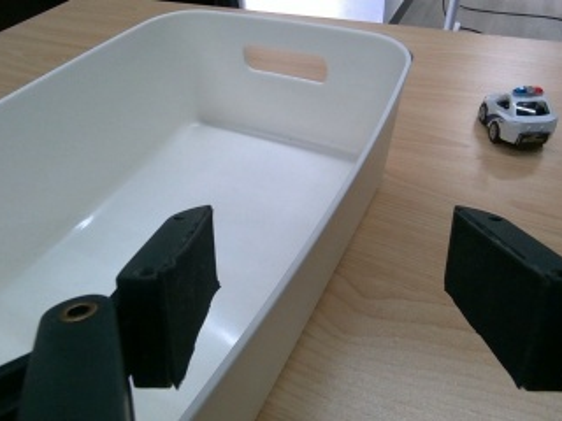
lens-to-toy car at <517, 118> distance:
10.7 inches
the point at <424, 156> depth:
11.6 inches
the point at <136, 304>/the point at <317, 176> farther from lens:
the point at <317, 176>
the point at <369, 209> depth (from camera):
10.4 inches
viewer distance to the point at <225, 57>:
12.1 inches
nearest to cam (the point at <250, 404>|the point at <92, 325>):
the point at <92, 325>
